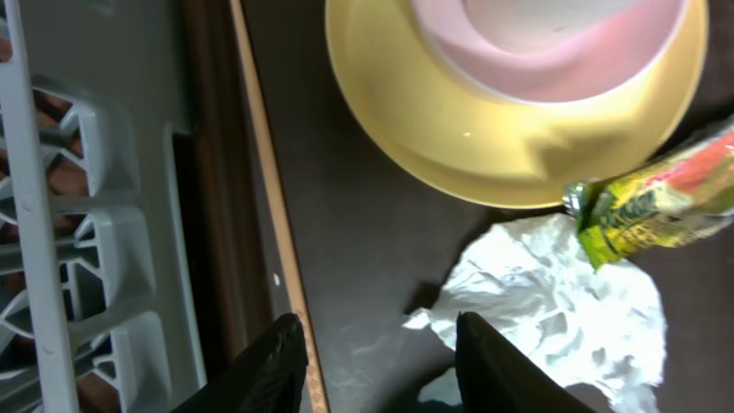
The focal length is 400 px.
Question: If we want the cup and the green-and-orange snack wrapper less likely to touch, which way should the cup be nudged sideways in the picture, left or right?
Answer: left

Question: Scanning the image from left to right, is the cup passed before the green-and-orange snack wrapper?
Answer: yes

